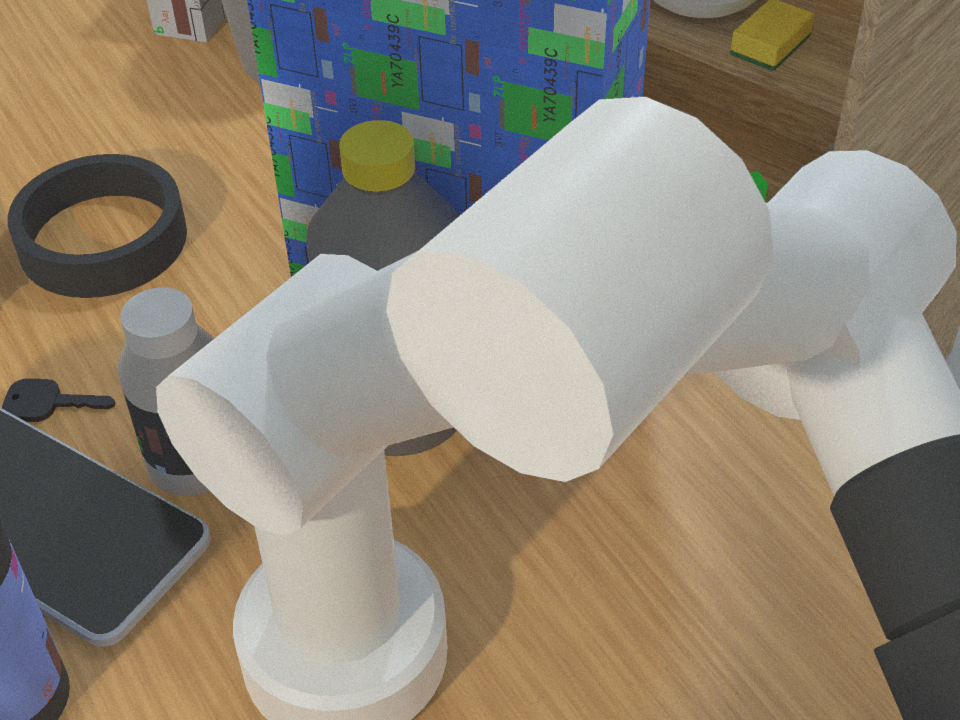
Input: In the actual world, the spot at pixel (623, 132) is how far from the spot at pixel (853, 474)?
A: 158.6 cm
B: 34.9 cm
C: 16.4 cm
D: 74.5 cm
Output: C
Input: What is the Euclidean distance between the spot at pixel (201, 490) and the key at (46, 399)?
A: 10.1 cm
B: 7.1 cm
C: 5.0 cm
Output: A
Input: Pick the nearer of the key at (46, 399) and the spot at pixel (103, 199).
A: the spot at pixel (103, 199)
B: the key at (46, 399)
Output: B
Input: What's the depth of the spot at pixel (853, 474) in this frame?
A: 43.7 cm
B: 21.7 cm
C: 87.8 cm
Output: A
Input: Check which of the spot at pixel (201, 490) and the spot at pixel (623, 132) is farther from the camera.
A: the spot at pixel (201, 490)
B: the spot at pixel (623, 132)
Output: A
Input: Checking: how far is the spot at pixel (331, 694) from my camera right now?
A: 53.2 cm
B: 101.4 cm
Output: A
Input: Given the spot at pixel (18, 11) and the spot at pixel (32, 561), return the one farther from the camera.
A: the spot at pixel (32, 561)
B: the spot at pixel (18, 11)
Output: B
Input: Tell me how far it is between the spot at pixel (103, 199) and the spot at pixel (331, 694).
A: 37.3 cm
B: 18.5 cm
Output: A
